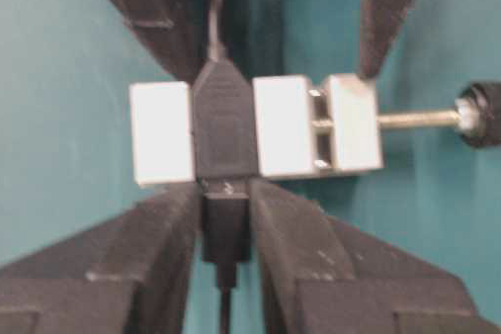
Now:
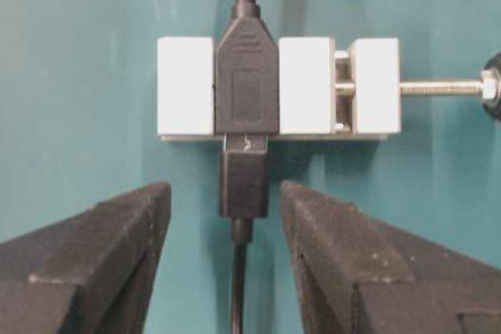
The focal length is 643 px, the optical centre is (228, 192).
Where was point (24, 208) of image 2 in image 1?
hidden
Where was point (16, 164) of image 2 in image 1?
out of view
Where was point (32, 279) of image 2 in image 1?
on the gripper
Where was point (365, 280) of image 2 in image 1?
on the gripper
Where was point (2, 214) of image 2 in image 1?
out of view
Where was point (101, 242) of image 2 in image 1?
on the gripper
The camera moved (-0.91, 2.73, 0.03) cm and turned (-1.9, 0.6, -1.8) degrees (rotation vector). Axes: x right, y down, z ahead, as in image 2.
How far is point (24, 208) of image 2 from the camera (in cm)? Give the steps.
Same point in image 1: hidden, so can't triangulate
Depth ≈ 18.7 cm
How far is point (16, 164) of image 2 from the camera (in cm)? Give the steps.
Same point in image 1: out of view, so can't triangulate
Depth ≈ 18.7 cm
